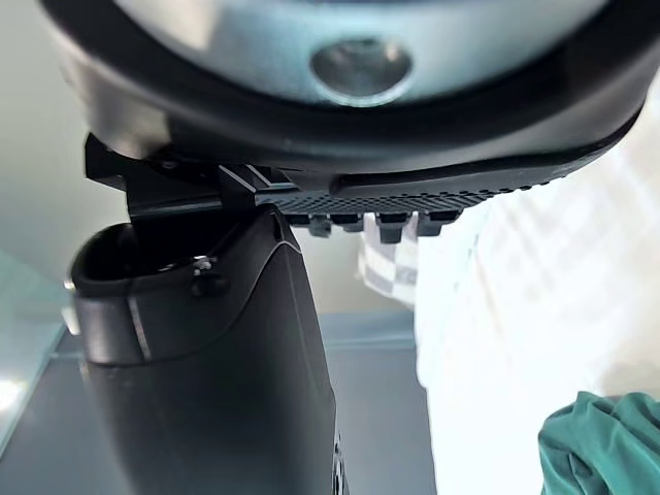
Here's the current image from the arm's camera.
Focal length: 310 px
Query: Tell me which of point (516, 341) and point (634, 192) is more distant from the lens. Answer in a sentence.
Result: Of point (516, 341) and point (634, 192), the one with the larger depth is point (516, 341).
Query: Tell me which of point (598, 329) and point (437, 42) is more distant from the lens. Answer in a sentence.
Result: Of point (598, 329) and point (437, 42), the one with the larger depth is point (598, 329).
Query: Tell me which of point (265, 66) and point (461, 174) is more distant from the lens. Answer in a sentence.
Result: Of point (265, 66) and point (461, 174), the one with the larger depth is point (461, 174).
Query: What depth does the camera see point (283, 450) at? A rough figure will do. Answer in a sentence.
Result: The distance from the camera to point (283, 450) comes out to 3 in.
